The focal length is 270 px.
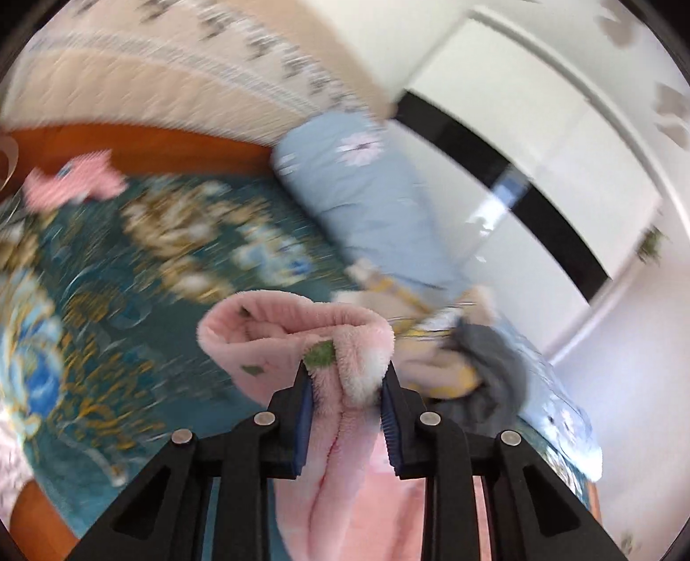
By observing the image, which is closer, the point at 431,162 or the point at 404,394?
the point at 404,394

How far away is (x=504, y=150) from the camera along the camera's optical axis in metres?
1.483

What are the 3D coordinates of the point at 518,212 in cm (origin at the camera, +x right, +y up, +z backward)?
(119.3, 49.0, -156.5)

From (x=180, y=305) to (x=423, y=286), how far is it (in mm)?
652

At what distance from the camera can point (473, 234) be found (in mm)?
1723

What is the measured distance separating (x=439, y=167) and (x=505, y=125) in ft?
2.015

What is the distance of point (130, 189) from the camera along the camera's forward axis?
42.8cm

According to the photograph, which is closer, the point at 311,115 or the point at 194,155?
the point at 194,155

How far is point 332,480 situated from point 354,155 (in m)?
0.876

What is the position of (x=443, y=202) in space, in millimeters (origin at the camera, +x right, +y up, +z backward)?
(672, 540, -1739)

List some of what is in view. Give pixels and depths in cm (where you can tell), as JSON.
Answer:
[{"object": "beige sweater", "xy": [416, 321]}, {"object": "small pink cloth", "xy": [74, 182]}, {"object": "light blue flowered pillow", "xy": [358, 188], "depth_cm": 79.8}]

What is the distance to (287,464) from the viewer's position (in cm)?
6.3

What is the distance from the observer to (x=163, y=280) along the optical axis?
1.147 feet

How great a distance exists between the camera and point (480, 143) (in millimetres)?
1534

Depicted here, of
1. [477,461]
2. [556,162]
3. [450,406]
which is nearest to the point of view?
[477,461]

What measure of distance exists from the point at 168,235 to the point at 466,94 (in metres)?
2.008

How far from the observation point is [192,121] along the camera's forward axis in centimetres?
51.3

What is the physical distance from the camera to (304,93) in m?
0.753
